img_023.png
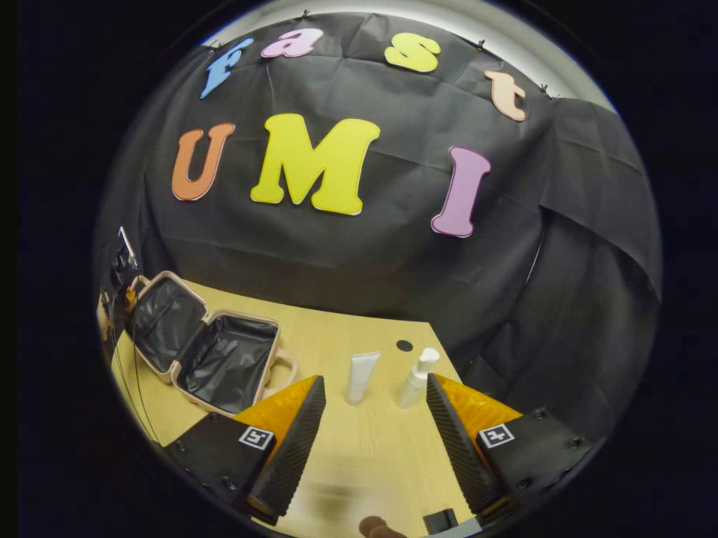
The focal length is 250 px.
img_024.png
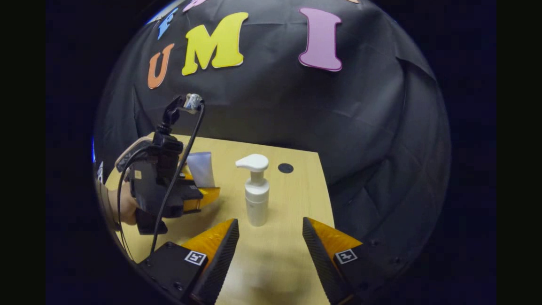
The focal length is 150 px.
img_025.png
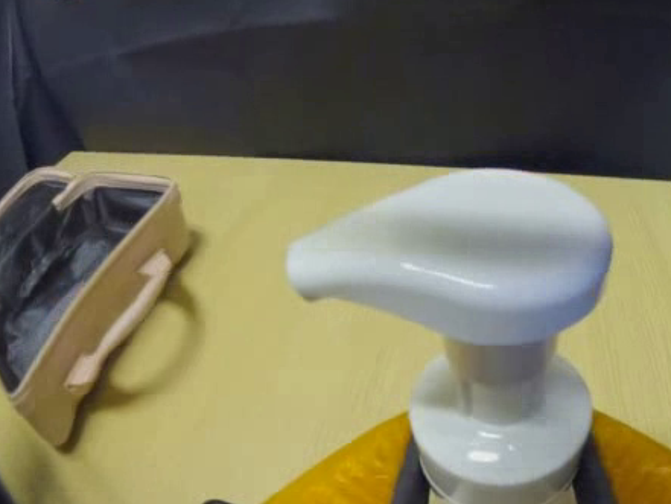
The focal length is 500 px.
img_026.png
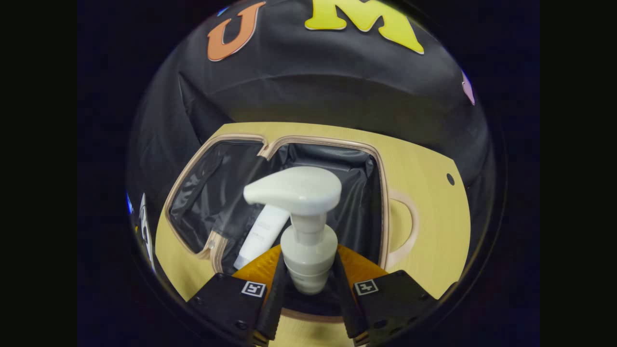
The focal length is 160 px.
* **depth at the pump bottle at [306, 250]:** 101 mm
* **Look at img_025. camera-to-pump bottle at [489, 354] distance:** 84 mm
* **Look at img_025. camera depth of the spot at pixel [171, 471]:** 294 mm
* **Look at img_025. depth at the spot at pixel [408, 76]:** 565 mm
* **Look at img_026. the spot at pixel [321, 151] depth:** 334 mm
